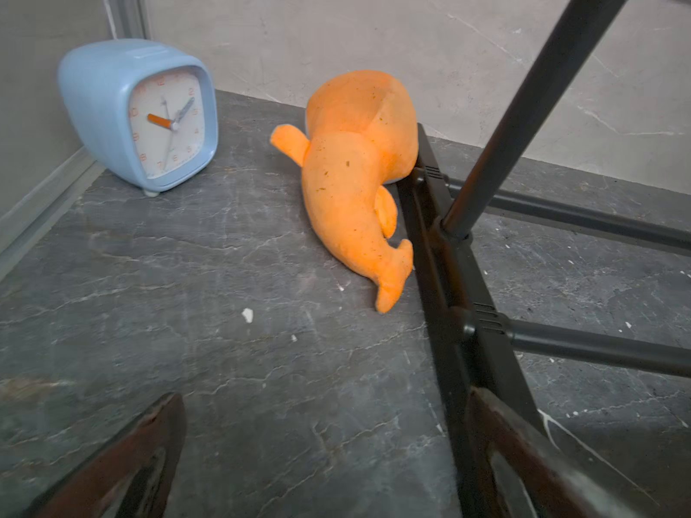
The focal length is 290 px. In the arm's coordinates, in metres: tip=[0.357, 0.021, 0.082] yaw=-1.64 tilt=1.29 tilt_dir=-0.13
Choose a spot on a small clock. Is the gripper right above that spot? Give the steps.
Small clock: pixel (137, 90)
Where the gripper would land: (300, 464)
Gap right in the picture ≈ -0.132 m
Gap up in the picture ≈ 0.179 m
Picture right, in the arm's axes = (cos(yaw), sin(yaw)) = (cos(-1.64), sin(-1.64)) = (-0.069, -0.998)
Picture up, in the arm's axes = (-sin(yaw), cos(yaw)) = (0.998, -0.069)
Move = gap right × picture right + gap up × picture up = -0.132 × (-0.069, -0.998) + 0.179 × (0.998, -0.069) = (0.188, 0.119) m
Goal = tip + move = (0.357, 0.021) + (0.188, 0.119) = (0.545, 0.140) m
Distance to move = √(0.188² + 0.119²) = 0.222 m
Lined up (within 0.02 m)? 0.222 ≥ 0.02, so no
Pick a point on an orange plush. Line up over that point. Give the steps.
Orange plush: pixel (359, 152)
Where the gripper would land: (300, 464)
Gap right in the picture ≈ 0.028 m
Gap up in the picture ≈ 0.179 m
Picture right, in the arm's axes = (cos(yaw), sin(yaw)) = (cos(-1.64), sin(-1.64)) = (-0.069, -0.998)
Picture up, in the arm's axes = (-sin(yaw), cos(yaw)) = (0.998, -0.069)
Move = gap right × picture right + gap up × picture up = 0.028 × (-0.069, -0.998) + 0.179 × (0.998, -0.069) = (0.177, -0.040) m
Goal = tip + move = (0.357, 0.021) + (0.177, -0.040) = (0.534, -0.019) m
Distance to move = √(0.177² + (-0.040)²) = 0.181 m
Lined up to begin with (within 0.02 m)? 0.181 ≥ 0.02, so no
